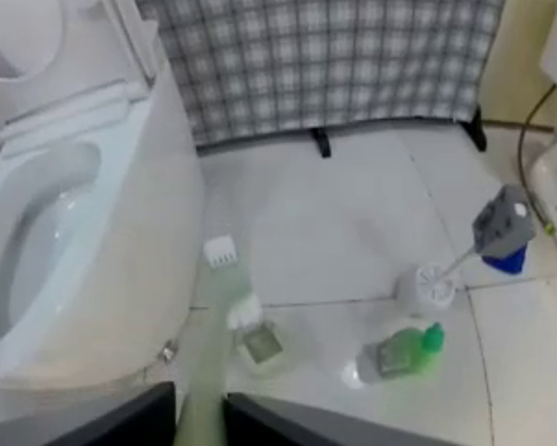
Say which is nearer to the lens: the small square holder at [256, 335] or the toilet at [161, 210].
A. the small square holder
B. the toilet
B.
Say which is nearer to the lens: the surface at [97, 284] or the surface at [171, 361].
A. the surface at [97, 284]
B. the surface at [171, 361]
A.
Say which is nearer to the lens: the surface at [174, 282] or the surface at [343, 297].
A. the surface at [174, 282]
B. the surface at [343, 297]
A.
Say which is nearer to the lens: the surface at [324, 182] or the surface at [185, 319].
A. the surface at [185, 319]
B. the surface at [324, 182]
A.
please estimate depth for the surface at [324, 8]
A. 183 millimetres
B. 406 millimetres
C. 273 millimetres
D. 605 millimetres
D.
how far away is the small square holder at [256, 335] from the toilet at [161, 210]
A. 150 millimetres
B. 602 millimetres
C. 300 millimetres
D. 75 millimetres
C.
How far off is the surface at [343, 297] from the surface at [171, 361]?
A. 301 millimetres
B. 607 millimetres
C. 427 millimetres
C.
